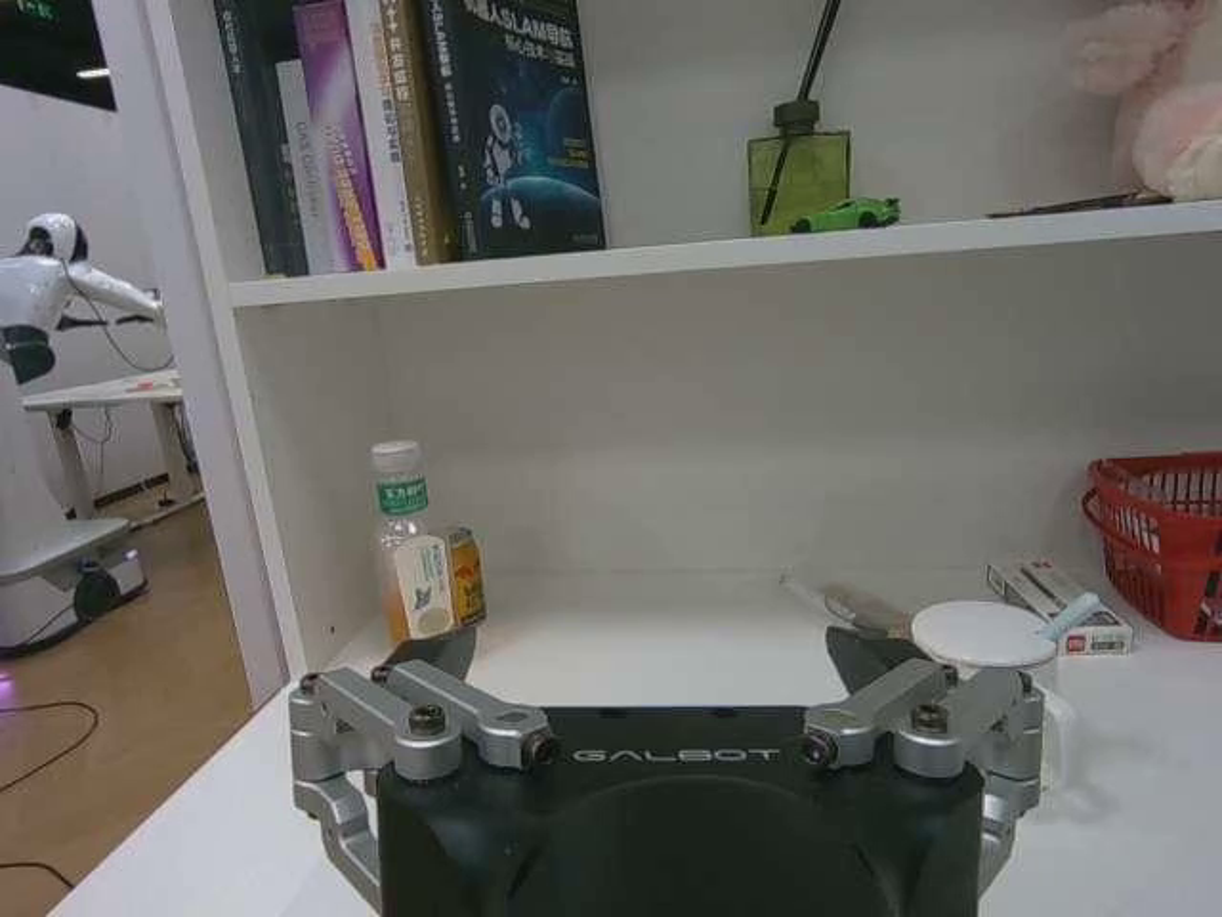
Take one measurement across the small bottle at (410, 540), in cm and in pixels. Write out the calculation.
Physical size ≈ 4.8 cm
Opposite edges: (379, 544), (438, 537)
Apparent size = √((438 − 379)² + (544 − 537)²) = 59 px
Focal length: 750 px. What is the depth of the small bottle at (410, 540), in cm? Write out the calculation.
Distance = focal length × physical size ÷ apparent size = 750 × 4.8 ÷ 59 = 61.0 cm
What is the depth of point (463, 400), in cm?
80.2
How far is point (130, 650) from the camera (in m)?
2.378
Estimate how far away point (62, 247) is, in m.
2.705
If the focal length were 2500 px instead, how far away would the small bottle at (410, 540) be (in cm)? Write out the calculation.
Distance = focal length × physical size ÷ apparent size = 2500 × 4.8 ÷ 59 = 203.4 cm
